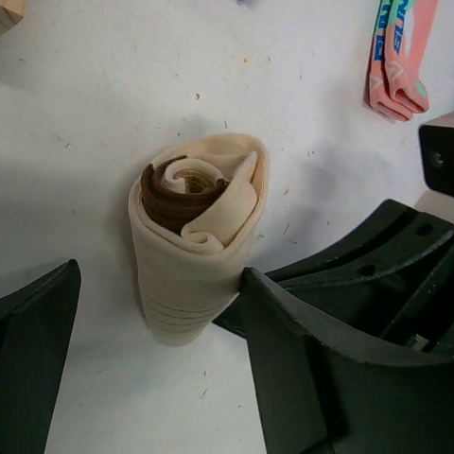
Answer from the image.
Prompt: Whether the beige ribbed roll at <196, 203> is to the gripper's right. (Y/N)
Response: Y

